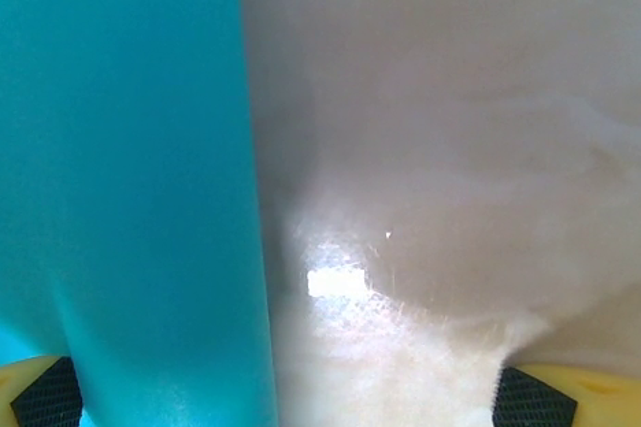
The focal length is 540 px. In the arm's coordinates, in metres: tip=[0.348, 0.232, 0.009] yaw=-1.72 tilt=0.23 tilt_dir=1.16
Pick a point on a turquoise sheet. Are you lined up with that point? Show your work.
Turquoise sheet: pixel (56, 199)
Spot straight below the gripper: (301, 365)
Error right in the picture ≈ -0.037 m
Error up in the picture ≈ 0.033 m
Picture right, in the arm's axes = (cos(yaw), sin(yaw)) = (cos(-1.72), sin(-1.72)) = (-0.149, -0.989)
Picture up, in the arm's axes = (-sin(yaw), cos(yaw)) = (0.989, -0.149)
Move = error right × picture right + error up × picture up = -0.037 × (-0.149, -0.989) + 0.033 × (0.989, -0.149) = (0.038, 0.032) m
Goal = tip + move = (0.348, 0.232) + (0.038, 0.032) = (0.386, 0.264) m
Length of the move = √(0.038² + 0.032²) = 0.050 m
Lined up (within 0.02 m)? 0.050 ≥ 0.02, so no
